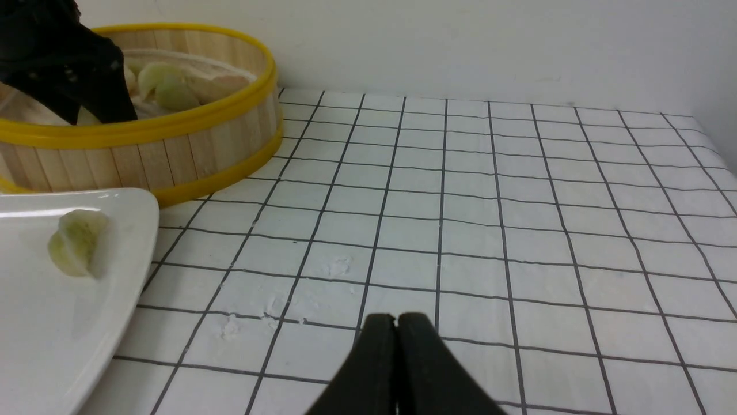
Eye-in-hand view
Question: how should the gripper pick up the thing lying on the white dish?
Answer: gently, with a light grip

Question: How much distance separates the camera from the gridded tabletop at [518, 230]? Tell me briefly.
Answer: Estimated at 0.386 metres.

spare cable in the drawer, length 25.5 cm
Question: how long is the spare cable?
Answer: 25.5 cm

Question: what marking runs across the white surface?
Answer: Thin dark lines cross it in a grid.

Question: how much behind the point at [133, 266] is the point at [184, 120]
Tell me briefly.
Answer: Roughly 0.058 metres farther from the camera.

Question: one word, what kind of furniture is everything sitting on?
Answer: table

